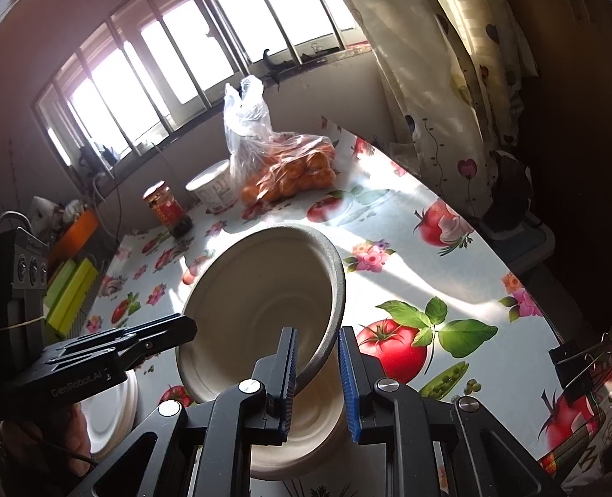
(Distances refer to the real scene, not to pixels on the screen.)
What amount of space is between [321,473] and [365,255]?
0.755 ft

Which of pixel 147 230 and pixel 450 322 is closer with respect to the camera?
pixel 450 322

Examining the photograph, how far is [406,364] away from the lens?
0.188 metres

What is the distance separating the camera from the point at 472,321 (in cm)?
18.6

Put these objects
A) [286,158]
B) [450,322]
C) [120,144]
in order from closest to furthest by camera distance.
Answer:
[450,322], [286,158], [120,144]

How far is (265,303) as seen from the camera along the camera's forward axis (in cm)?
19.3

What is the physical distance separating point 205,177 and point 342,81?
46.0cm

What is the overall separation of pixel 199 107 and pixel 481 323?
2.798 feet

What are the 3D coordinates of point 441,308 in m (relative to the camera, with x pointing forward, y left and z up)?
(0.209, -0.121, -0.053)

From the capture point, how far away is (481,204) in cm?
45.4

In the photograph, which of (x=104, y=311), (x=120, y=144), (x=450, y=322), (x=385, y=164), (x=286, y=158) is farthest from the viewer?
(x=120, y=144)

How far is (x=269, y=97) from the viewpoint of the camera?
64.3cm

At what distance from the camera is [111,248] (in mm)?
804

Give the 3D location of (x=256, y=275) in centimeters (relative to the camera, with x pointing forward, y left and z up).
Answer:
(19.4, 3.7, -2.0)

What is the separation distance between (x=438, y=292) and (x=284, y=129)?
0.634 m

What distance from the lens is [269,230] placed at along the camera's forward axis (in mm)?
187

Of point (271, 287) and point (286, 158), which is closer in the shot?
point (271, 287)

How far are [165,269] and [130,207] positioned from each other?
0.436m

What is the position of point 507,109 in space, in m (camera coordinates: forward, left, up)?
(0.555, -0.613, 0.447)

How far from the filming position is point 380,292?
0.252m

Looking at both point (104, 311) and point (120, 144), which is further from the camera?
point (120, 144)

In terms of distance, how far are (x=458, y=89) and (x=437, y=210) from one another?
0.293 meters

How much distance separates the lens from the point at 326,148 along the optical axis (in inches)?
18.43
